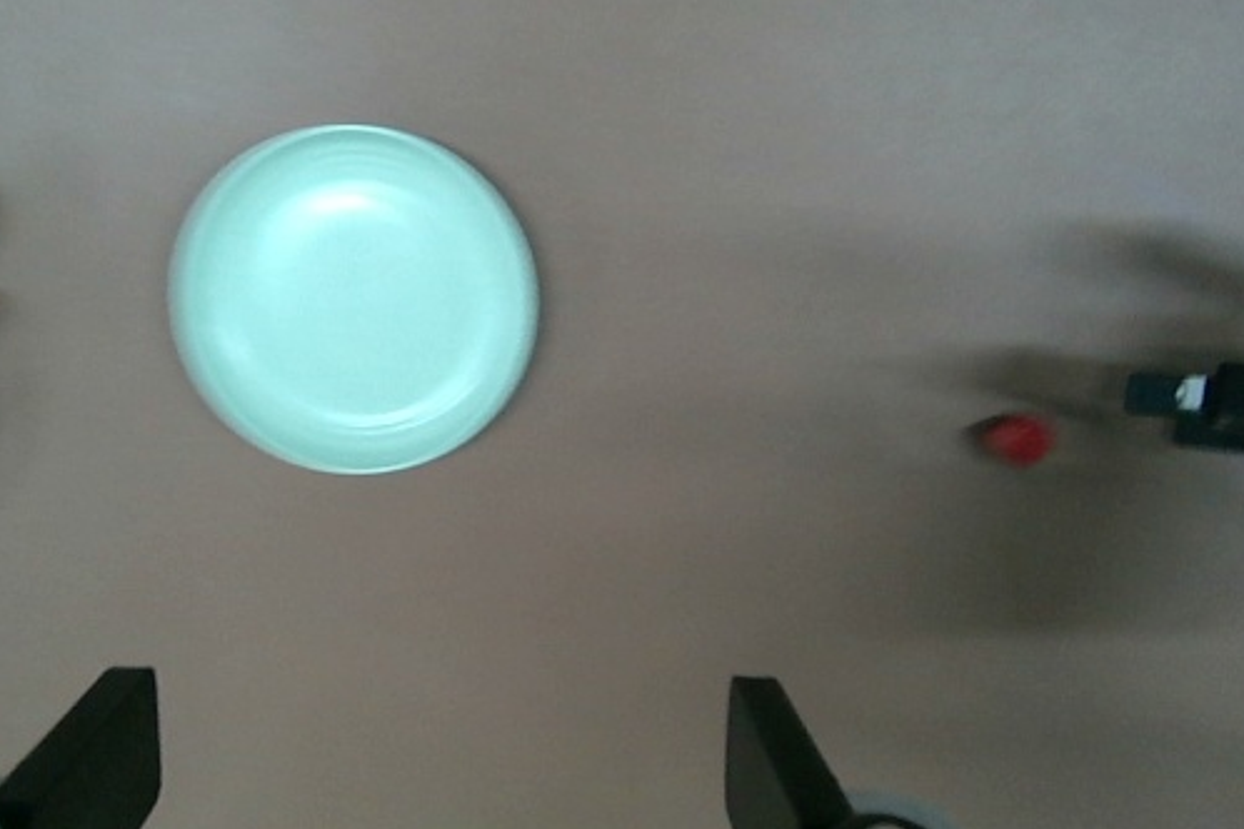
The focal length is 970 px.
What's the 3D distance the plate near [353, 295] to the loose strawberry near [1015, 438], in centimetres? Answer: About 40.0 cm
